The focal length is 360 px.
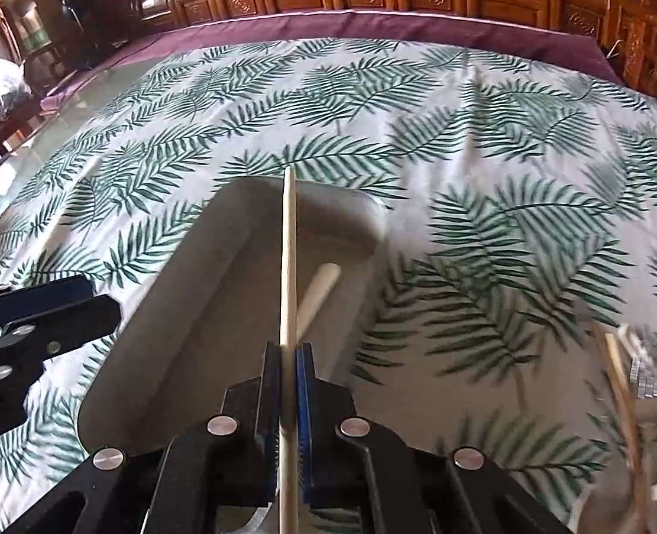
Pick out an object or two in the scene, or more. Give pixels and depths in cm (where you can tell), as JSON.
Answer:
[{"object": "chopstick", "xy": [287, 245]}, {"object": "desk", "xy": [497, 133], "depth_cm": 32.7}, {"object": "grey tray", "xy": [171, 328], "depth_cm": 22.1}]

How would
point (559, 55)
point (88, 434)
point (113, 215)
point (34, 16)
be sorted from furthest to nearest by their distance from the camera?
point (34, 16) > point (559, 55) > point (113, 215) > point (88, 434)

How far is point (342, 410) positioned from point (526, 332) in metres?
0.172

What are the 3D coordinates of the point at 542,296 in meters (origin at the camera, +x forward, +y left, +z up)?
(0.221, -0.149, -0.020)

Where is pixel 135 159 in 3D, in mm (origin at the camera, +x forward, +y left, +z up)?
(385, 232, 132)

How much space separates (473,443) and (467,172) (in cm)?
21.9

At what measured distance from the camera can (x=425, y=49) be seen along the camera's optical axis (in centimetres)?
45.7

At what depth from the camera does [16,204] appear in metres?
0.405

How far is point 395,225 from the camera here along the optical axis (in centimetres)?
27.3

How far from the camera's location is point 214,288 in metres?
0.255

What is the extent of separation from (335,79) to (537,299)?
0.355 m

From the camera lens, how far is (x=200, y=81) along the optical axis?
1.638 feet

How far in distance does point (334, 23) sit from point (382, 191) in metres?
0.851

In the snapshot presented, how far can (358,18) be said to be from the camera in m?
0.886

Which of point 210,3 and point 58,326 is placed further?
point 210,3

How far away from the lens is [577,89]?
0.369 metres

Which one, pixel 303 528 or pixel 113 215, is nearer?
pixel 303 528

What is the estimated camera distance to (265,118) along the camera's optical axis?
391 mm
